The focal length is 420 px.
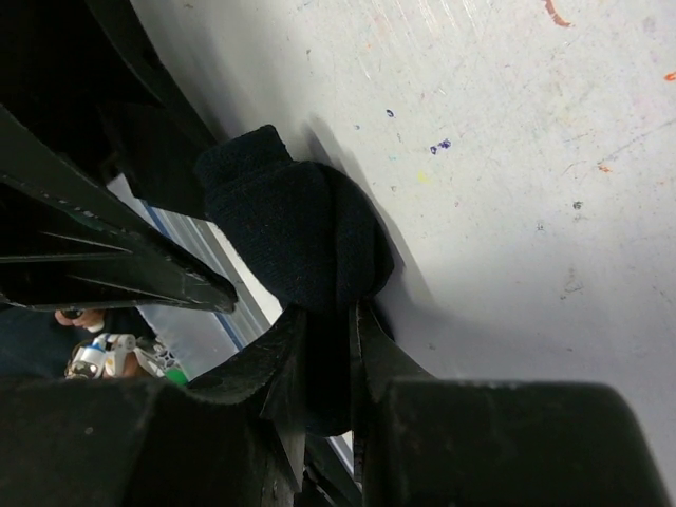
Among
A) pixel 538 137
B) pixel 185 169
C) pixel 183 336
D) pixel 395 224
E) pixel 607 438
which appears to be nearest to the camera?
pixel 607 438

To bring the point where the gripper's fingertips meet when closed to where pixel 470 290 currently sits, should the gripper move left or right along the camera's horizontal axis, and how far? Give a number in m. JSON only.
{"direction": "right", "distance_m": 0.040}

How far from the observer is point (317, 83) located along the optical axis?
4.65 inches

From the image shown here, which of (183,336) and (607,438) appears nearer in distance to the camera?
(607,438)

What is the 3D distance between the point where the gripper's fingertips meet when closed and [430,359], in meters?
0.041

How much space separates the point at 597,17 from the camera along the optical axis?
6.5cm

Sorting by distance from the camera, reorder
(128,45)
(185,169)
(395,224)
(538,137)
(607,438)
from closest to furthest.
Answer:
(607,438) → (538,137) → (395,224) → (128,45) → (185,169)

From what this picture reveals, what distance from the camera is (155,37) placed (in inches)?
6.79

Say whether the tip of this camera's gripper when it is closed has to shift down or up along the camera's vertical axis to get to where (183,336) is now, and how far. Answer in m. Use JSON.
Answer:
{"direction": "down", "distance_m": 0.089}

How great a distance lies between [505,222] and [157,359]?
738mm

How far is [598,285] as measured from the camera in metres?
0.089

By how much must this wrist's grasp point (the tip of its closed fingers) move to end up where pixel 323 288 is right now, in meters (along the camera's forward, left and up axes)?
(-0.028, 0.001, 0.008)

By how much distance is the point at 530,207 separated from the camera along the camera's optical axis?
0.298 feet

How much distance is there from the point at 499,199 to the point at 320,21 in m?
0.063

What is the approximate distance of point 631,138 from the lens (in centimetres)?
7.0

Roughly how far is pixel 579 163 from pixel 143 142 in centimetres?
15.6

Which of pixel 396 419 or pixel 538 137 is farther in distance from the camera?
pixel 538 137

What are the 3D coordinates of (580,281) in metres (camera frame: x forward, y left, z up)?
(0.091, -0.052, -0.007)

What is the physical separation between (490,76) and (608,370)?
0.240 ft

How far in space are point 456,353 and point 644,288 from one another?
65mm

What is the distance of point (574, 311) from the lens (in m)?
0.096

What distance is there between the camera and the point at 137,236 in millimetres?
129

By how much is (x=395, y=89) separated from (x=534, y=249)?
50 millimetres

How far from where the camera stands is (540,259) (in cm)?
9.6

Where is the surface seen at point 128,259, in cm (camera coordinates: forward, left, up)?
(14.0, 7.4, -0.3)

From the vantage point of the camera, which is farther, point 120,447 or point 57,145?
point 57,145

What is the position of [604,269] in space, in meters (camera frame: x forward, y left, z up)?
(0.086, -0.054, -0.004)
